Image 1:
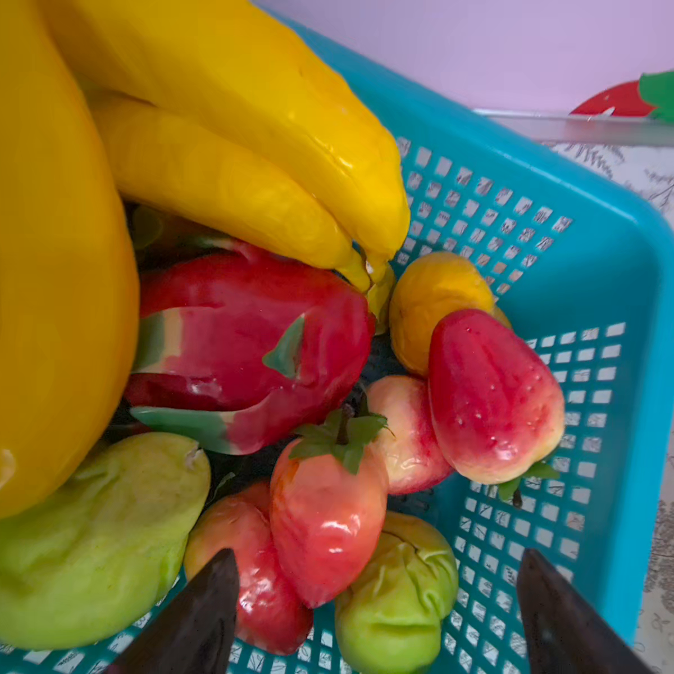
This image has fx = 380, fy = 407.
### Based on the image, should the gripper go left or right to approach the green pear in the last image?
left

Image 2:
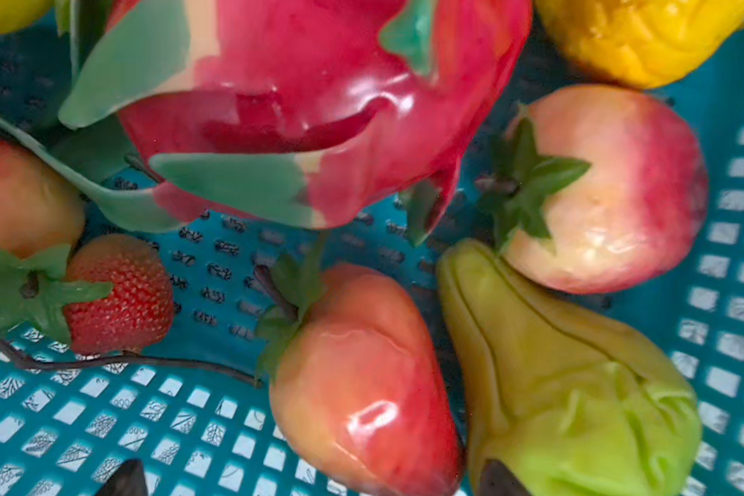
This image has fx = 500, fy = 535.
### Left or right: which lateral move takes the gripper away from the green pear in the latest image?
left

